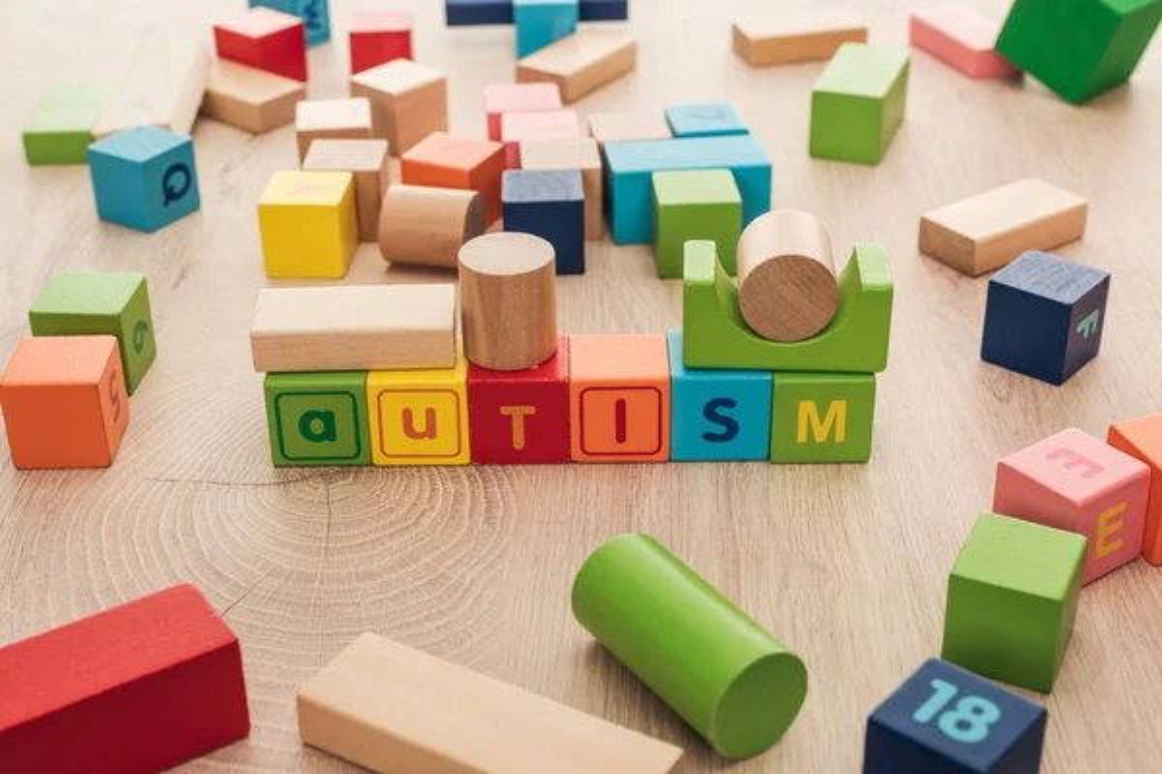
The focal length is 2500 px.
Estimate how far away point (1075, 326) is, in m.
0.749
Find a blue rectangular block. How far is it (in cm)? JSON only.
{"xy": [680, 157], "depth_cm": 86.1}
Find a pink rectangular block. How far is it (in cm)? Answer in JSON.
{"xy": [1079, 496], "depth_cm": 64.2}
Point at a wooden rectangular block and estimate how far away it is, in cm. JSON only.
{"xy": [355, 327], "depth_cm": 69.8}
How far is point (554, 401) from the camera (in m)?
0.707
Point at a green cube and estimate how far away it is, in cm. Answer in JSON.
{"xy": [1013, 600], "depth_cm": 60.9}
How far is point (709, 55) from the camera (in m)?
1.059
